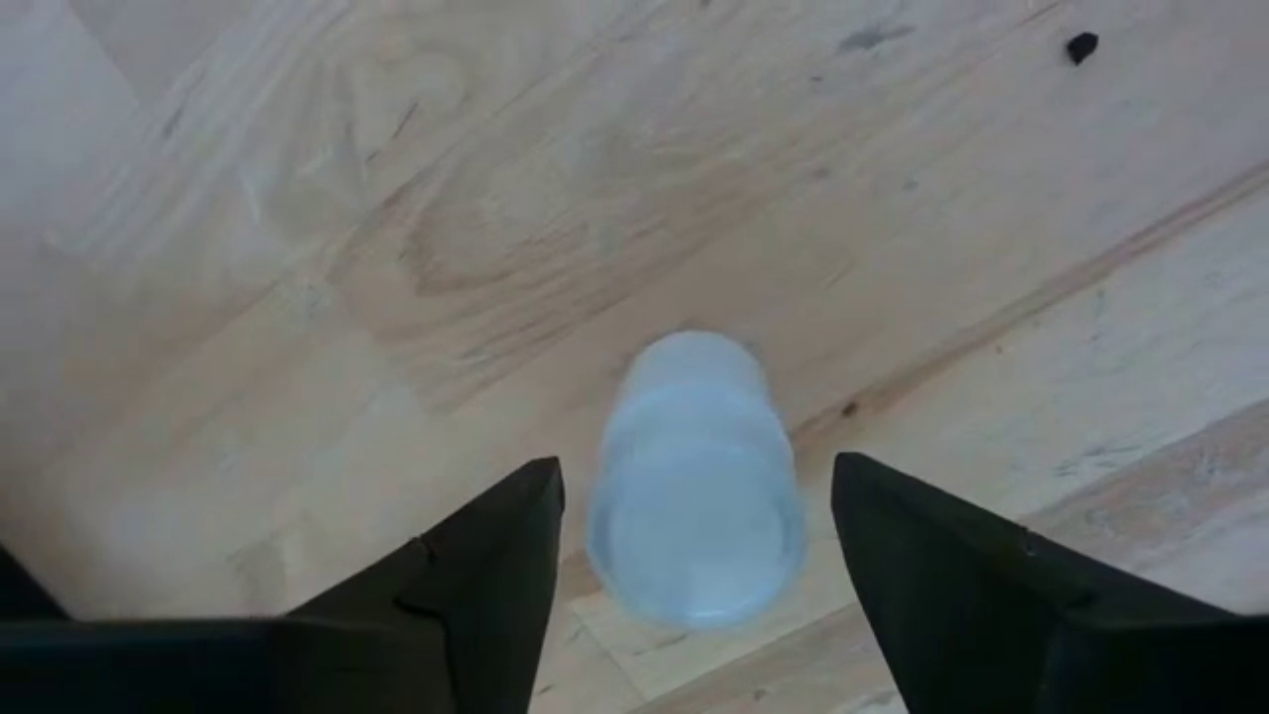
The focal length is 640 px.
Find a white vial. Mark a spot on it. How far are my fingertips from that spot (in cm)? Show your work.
Where the fingertips would meet: at (699, 475), depth ≈ 11.0 cm
White vial: at (692, 476), depth ≈ 9.5 cm
Forward = object depth − fingertip depth = 9.5 − 11.0 = -1.5 cm
Right of the fingertips ≈ -0.2 cm
Down from the fingertips ≈ -0.2 cm
Distance = √(forward² + right² + down²) = √((-1.5)² + (-0.2)² + (-0.2)²) = 1.5 cm
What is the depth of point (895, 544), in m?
0.084
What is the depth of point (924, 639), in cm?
7.8
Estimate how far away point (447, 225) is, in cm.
15.0
